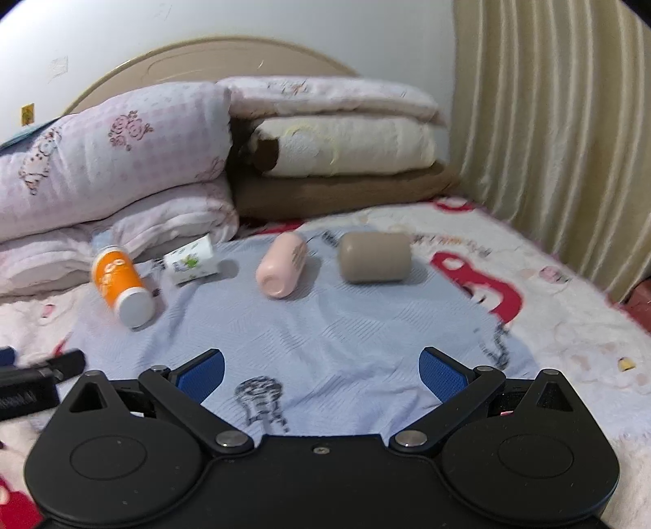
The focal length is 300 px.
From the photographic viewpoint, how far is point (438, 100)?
1.17m

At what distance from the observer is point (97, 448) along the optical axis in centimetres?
4.3

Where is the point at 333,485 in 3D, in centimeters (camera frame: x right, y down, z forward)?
(0.2, 3.5, 4.4)

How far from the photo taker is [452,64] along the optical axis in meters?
1.07

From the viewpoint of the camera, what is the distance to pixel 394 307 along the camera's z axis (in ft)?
1.38

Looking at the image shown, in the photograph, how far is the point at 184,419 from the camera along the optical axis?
0.198 feet

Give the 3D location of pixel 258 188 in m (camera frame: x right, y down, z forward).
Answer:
(-0.144, -0.220, 0.672)

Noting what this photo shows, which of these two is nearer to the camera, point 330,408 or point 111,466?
point 111,466

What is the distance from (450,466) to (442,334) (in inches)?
13.96

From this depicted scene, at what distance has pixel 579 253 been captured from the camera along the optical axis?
693mm

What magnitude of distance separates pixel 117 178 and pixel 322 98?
0.48 m

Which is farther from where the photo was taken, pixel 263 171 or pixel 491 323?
pixel 263 171

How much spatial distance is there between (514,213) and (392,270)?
3.056ft

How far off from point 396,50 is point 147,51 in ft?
3.23

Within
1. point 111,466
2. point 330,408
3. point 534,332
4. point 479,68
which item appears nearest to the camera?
point 111,466

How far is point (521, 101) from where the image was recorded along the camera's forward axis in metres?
0.81

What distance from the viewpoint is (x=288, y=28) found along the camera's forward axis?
32.39 inches

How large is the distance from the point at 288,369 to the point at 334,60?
1.09m

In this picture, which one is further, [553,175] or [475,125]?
[475,125]

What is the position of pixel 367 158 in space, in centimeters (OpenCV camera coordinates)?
(11.6, -30.7, 70.0)

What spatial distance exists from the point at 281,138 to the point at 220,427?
65.2 cm

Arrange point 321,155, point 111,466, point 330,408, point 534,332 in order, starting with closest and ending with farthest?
point 111,466, point 330,408, point 534,332, point 321,155

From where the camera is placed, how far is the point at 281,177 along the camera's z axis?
0.68m
